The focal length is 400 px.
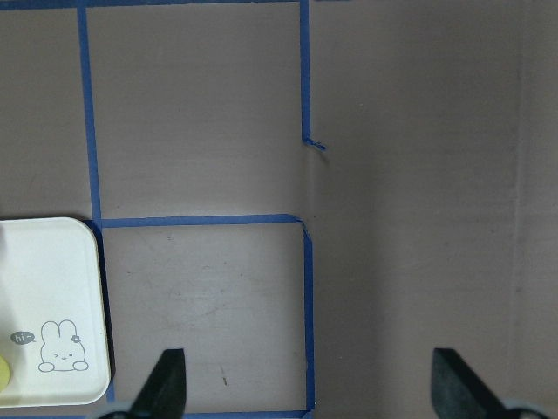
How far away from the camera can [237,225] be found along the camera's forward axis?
1.514 feet

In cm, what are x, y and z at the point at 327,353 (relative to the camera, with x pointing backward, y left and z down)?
(-47.9, -5.5, 16.9)

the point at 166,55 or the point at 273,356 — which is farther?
the point at 273,356

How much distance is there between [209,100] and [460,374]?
0.388 m

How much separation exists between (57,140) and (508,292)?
544 millimetres

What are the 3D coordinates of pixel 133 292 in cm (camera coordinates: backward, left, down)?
(-47.0, 17.1, 9.5)

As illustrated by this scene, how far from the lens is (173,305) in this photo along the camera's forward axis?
1.548 feet

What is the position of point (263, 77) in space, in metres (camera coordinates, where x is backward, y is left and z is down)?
(-0.443, 0.019, -0.147)

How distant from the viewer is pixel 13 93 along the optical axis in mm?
444

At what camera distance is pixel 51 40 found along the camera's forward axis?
438mm

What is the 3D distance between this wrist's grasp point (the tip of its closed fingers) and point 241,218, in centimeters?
30.9

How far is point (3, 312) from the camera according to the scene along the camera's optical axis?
470 mm

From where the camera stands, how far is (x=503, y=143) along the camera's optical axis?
0.452 m

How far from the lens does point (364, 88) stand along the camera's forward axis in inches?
17.50

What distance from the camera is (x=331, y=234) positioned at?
0.463 meters

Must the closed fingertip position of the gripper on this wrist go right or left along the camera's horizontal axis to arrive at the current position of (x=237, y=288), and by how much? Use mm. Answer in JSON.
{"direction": "left", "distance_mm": 63}

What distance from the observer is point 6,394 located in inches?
18.96

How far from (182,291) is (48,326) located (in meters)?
0.164

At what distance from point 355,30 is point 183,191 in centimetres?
25.9

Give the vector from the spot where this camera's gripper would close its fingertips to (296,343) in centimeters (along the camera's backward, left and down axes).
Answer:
(-31.7, -0.5, 9.9)

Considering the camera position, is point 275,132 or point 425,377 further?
point 425,377

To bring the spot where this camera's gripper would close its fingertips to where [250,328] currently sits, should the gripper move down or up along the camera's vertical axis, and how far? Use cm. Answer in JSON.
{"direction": "down", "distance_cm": 8.0}

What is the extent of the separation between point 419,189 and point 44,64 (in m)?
0.437

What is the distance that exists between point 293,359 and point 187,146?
0.906 ft

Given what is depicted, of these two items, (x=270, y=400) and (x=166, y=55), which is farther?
(x=270, y=400)
